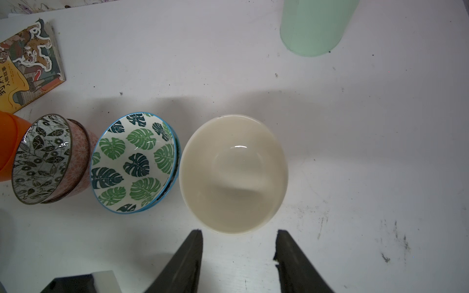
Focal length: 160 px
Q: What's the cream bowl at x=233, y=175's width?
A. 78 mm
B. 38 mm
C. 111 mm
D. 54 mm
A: C.
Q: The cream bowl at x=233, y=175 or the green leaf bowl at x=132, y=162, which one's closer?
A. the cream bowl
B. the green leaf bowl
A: A.
